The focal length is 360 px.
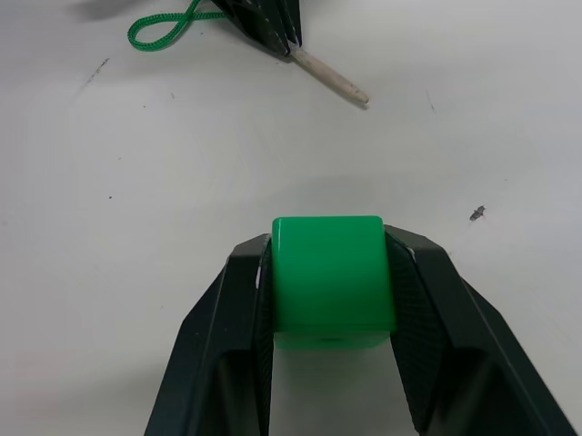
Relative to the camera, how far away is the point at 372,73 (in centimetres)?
14.9

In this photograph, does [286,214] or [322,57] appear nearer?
[286,214]

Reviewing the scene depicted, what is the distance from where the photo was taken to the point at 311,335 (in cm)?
7.9

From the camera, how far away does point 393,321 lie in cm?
7.6

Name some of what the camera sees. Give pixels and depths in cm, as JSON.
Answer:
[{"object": "bright green plastic cube", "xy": [329, 272], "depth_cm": 8.0}]

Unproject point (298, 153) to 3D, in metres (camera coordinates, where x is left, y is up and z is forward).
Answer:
(-0.003, 0.022, 0.131)

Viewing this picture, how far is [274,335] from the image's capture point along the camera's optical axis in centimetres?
7.9

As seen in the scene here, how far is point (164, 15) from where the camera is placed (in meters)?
0.160

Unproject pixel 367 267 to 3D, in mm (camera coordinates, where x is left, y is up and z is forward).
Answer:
(-17, -12, 80)

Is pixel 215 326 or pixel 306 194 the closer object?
pixel 215 326

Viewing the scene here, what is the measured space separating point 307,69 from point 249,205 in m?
0.067

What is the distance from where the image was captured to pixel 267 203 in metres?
0.122

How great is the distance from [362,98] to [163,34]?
92mm

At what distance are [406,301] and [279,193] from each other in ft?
0.210

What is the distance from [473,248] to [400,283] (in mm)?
59

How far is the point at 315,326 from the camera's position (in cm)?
7.6

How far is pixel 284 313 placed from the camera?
0.252ft

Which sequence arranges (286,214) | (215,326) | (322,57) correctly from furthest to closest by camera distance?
(322,57), (286,214), (215,326)
